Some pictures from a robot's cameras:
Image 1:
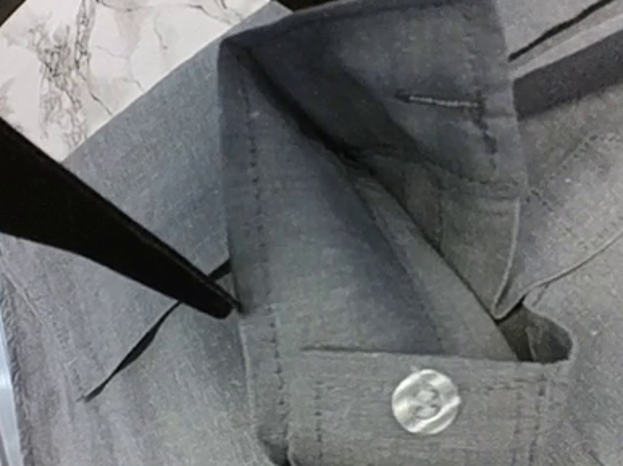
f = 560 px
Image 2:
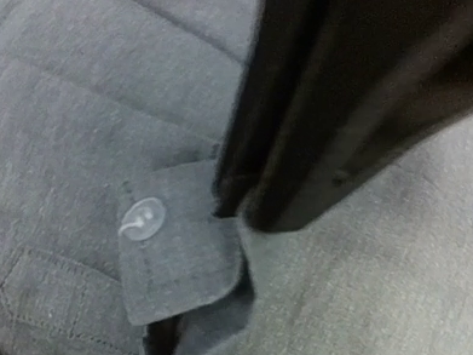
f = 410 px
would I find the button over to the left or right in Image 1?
right
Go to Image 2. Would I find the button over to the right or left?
left
